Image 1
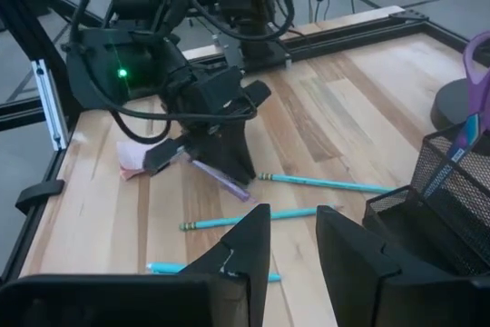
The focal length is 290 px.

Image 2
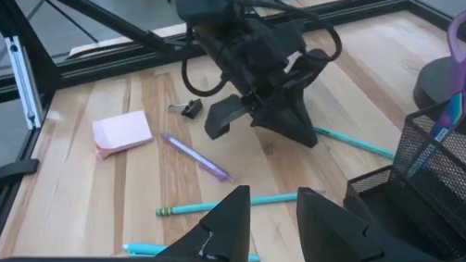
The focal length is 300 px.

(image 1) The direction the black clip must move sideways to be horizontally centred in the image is right.
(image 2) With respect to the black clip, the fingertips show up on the right side of the frame.
